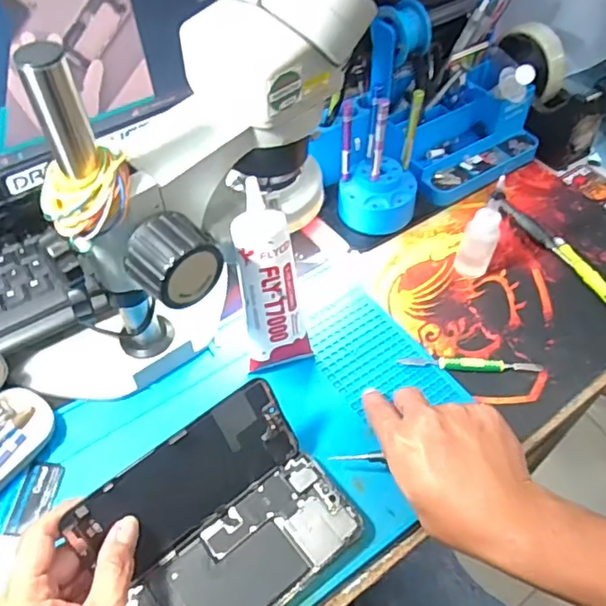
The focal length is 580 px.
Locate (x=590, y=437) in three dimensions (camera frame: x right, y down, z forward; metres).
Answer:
(0.601, 0.281, 1.202)

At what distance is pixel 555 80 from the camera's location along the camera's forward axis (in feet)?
2.032

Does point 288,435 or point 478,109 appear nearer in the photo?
point 288,435

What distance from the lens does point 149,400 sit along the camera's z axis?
1.552ft

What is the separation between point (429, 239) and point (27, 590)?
443mm

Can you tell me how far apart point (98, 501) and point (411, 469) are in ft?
0.640

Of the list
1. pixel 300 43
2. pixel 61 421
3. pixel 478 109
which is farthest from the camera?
pixel 478 109

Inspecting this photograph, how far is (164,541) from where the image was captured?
389 millimetres

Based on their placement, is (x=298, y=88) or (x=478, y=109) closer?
(x=298, y=88)

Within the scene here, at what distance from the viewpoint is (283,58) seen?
0.360 meters

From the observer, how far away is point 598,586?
31.3cm

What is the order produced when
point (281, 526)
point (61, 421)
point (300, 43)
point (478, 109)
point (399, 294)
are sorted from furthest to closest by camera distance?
point (478, 109), point (399, 294), point (61, 421), point (281, 526), point (300, 43)

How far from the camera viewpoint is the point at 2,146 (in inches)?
16.87

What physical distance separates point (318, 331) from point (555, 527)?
9.71 inches

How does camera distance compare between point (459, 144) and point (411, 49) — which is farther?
point (459, 144)

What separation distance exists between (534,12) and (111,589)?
2.451ft

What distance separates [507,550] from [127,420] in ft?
0.969

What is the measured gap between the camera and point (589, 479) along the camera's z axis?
118.5cm

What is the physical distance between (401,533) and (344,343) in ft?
0.536

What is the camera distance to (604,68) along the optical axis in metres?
0.874

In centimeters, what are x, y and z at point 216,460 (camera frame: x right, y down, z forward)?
(-6.0, 10.9, 39.8)

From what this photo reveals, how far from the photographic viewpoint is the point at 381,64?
565 mm

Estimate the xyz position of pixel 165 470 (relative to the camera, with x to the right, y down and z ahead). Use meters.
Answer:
(-0.090, 0.110, 0.378)
